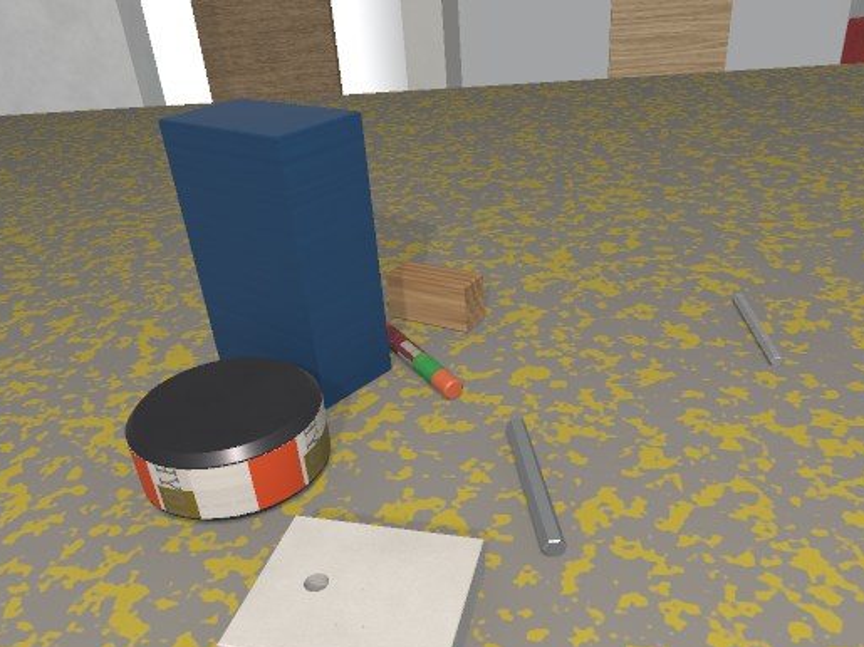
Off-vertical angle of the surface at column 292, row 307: 0 deg
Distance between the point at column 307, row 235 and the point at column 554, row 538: 16.9 cm
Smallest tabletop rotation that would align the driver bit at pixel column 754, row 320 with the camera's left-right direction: 86 deg
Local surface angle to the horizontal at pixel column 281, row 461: 90 deg
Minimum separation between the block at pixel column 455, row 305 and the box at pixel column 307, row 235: 4.6 cm
